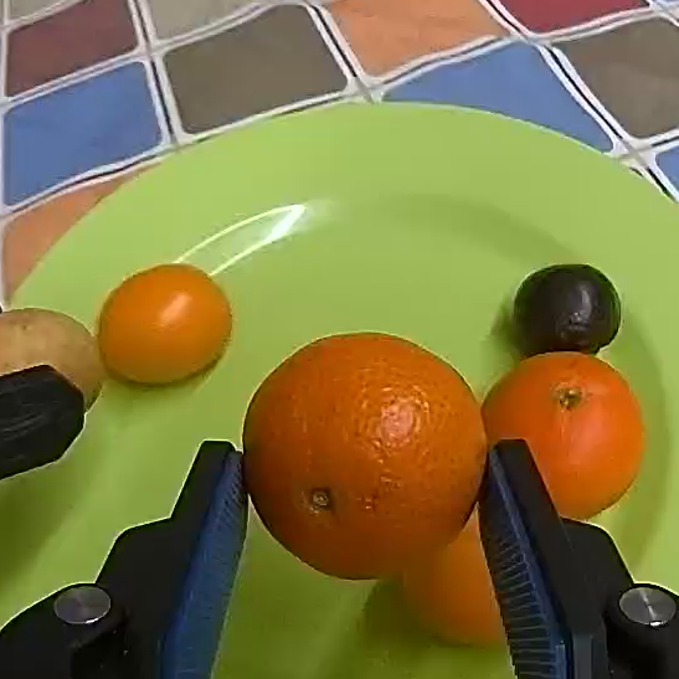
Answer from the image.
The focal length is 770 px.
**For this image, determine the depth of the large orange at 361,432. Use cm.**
10.8 cm

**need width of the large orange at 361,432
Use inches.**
1.5 in

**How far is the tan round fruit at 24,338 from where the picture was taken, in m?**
0.142 m

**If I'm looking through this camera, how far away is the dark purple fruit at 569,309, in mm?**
190 mm

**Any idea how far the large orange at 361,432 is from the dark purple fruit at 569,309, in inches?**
3.9 in

